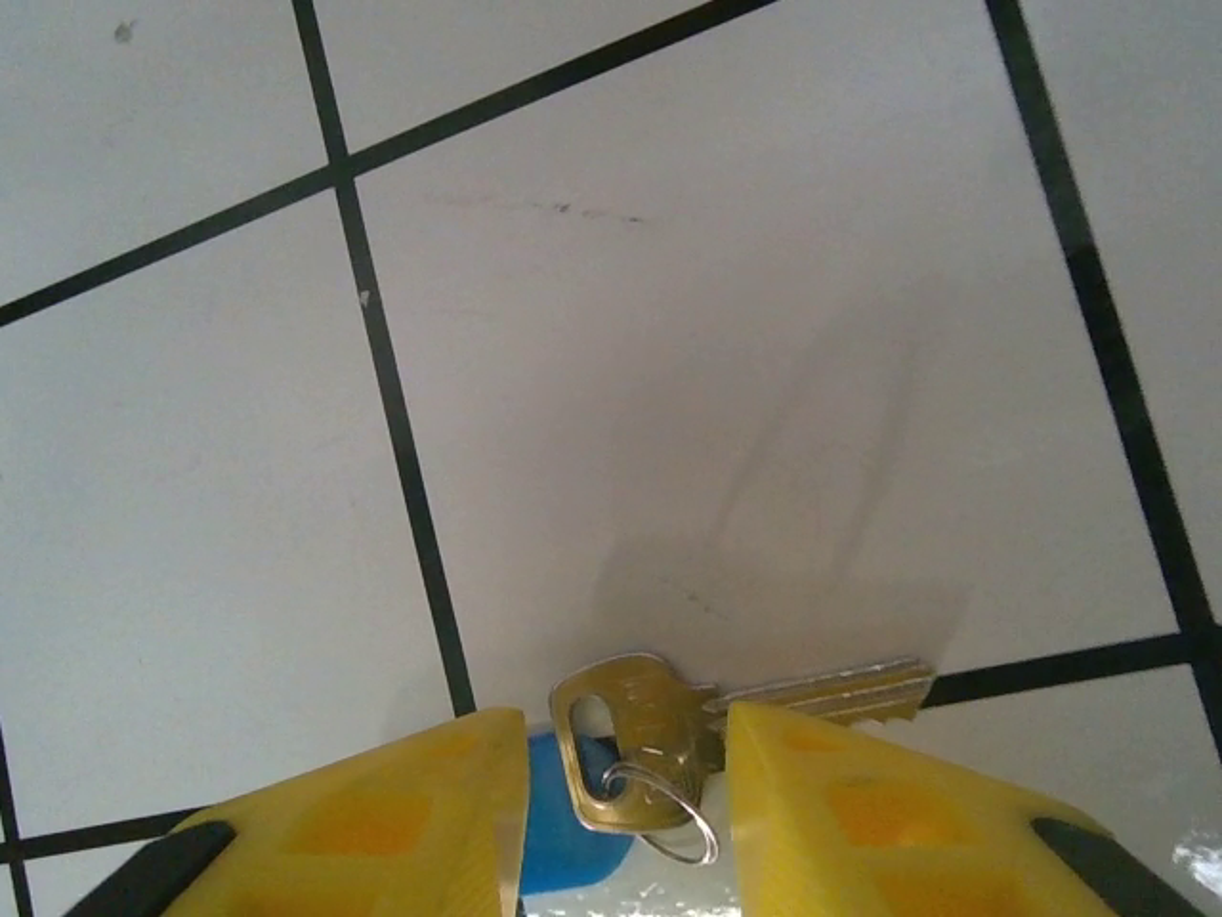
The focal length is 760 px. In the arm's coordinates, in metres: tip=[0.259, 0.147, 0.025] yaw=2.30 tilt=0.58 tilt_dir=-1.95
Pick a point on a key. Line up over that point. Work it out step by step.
Key: at (669, 721)
Where the gripper would land: (658, 709)
Offset right in the picture ~ 0.001 m
Offset up in the picture ~ -0.001 m
Picture right, in the arm's axes = (cos(yaw), sin(yaw)) = (cos(2.30), sin(2.30)) = (-0.666, 0.746)
Picture up, in the arm's axes = (-sin(yaw), cos(yaw)) = (-0.746, -0.666)
Move = offset right * picture right + offset up * picture up = 0.001 * (-0.666, 0.746) + (-0.001) * (-0.746, -0.666) = (0.000, 0.001) m
New position = tip + move = (0.259, 0.147) + (0.000, 0.001) = (0.259, 0.148) m
Length of the move = sqrt(0.000**2 + 0.001**2) = 0.001 m
Lined up before the move (within 0.02 m)? 0.001 < 0.02, so yes
